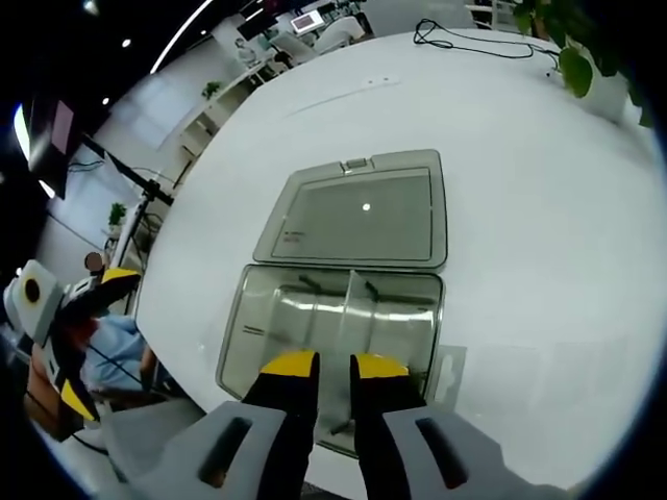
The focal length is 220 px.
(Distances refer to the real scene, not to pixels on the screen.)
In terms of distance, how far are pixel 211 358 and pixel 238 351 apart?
0.101m

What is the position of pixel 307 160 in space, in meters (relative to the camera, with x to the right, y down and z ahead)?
(-0.037, -0.134, 0.293)

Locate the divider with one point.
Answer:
[347,302]

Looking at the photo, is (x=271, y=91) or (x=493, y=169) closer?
(x=493, y=169)

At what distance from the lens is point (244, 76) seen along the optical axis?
7.576 ft

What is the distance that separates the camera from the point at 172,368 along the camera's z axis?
0.259 m

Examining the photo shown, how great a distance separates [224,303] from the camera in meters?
0.251

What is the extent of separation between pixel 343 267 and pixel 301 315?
74mm

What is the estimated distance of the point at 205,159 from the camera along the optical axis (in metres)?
0.606

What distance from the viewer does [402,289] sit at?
145mm

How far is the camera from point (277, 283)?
8.01 inches

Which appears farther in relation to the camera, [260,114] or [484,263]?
[260,114]

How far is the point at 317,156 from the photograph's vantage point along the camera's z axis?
0.938 ft

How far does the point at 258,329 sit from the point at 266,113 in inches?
23.35

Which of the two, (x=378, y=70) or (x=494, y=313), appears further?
(x=378, y=70)

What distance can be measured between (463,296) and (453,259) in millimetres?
30

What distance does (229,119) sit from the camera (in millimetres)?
751

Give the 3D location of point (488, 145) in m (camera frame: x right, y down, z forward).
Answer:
(0.167, -0.118, 0.173)
